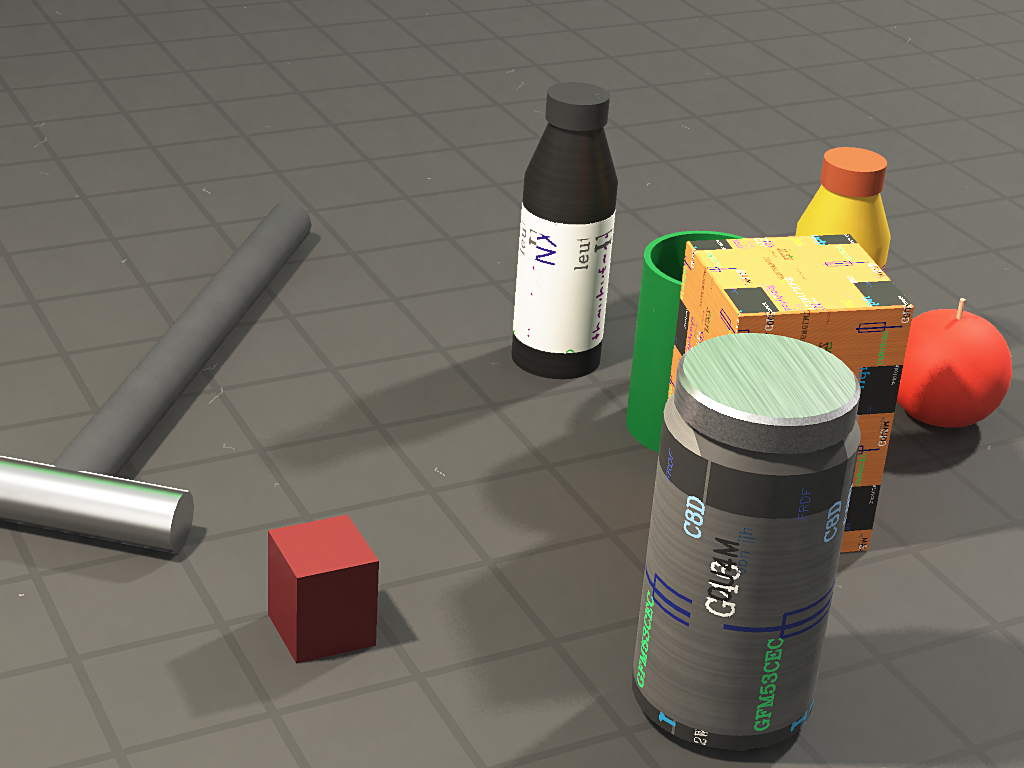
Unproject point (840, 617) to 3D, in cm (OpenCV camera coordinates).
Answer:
(13.7, 9.8, 79.8)

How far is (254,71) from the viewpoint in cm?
130.6

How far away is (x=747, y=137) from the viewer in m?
1.259

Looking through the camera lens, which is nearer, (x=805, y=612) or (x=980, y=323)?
(x=805, y=612)

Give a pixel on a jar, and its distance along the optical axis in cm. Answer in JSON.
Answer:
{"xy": [745, 539], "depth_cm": 66.4}

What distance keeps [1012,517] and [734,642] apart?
9.52 inches

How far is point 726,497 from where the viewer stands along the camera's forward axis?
65.9 centimetres

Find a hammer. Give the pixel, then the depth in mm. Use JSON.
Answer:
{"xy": [139, 408], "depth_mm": 864}

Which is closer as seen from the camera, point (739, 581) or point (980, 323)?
point (739, 581)

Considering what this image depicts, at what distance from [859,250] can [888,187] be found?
0.391 m

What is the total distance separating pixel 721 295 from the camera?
784mm

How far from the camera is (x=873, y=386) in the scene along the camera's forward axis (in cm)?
79.7

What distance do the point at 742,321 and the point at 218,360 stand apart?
0.998 ft

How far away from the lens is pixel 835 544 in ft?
2.243

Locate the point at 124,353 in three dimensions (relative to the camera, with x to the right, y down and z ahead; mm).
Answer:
(-194, -15, 954)

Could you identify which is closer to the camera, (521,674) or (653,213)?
(521,674)

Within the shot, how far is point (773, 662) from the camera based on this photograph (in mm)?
692

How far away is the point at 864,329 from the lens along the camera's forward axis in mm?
782

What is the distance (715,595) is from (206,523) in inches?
9.99
